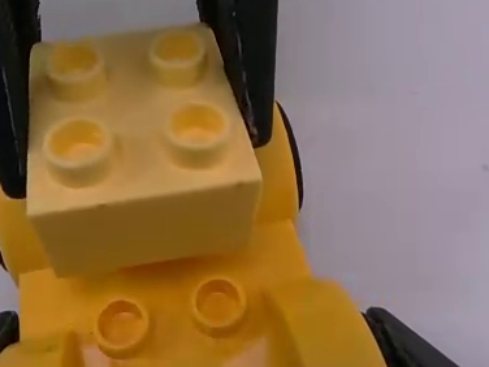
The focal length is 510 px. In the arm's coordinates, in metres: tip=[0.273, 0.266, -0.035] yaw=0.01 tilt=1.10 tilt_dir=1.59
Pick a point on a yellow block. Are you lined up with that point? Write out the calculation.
Yellow block: pixel (145, 175)
Where the gripper would land if lowered straight down: (195, 341)
Error right in the picture ≈ -0.006 m
Error up in the picture ≈ 0.014 m
Picture right, in the arm's axes = (cos(yaw), sin(yaw)) = (cos(0.01), sin(0.01)) = (1.000, 0.010)
Picture up, in the arm's axes = (-sin(yaw), cos(yaw)) = (-0.010, 1.000)
Move = error right * picture right + error up * picture up = -0.006 * (1.000, 0.010) + 0.014 * (-0.010, 1.000) = (-0.006, 0.014) m
Goal = tip + move = (0.273, 0.266) + (-0.006, 0.014) = (0.267, 0.280) m
Distance to move = sqrt((-0.006)^2 + 0.014^2) = 0.015 m
Lined up (within 0.02 m)? 0.015 < 0.02, so yes
